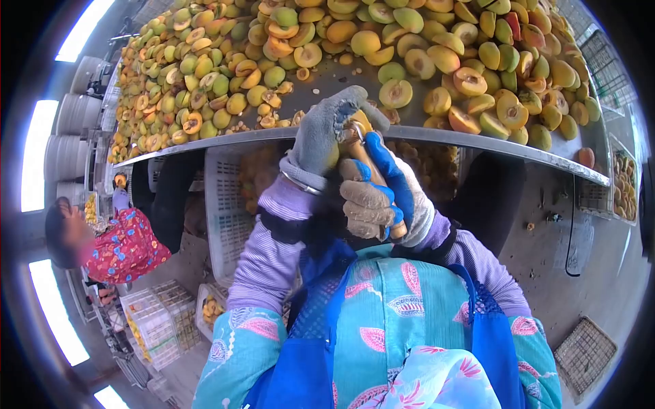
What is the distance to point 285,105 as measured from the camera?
41.7 cm

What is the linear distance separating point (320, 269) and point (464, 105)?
383 millimetres

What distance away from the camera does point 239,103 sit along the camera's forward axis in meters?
0.42

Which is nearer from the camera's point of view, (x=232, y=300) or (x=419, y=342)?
(x=419, y=342)

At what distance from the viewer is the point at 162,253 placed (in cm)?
68.5

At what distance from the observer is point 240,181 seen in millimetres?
822

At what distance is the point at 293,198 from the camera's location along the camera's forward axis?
23.7cm

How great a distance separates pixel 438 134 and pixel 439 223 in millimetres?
146

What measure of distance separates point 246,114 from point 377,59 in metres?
0.33

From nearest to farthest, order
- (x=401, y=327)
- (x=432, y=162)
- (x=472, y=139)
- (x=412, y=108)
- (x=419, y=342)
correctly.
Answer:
(x=419, y=342) < (x=401, y=327) < (x=472, y=139) < (x=412, y=108) < (x=432, y=162)

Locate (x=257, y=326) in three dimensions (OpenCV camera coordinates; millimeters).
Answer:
(-93, 135, 204)

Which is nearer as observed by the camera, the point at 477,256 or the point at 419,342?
the point at 419,342

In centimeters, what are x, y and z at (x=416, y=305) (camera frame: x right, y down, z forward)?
(8.6, 10.4, 19.8)

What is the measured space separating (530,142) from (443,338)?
1.311 ft

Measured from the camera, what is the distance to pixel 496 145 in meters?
0.26

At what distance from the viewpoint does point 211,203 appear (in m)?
0.67

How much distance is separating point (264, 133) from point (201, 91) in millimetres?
295

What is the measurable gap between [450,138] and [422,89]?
0.14 metres

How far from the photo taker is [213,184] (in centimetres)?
67.3

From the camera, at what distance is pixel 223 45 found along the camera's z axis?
397 millimetres

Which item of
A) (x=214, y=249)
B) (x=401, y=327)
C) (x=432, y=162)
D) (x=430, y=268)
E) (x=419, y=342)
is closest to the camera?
(x=419, y=342)

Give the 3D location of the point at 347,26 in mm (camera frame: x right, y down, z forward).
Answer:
(21, -368, 297)

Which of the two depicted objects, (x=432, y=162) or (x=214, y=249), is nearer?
(x=432, y=162)
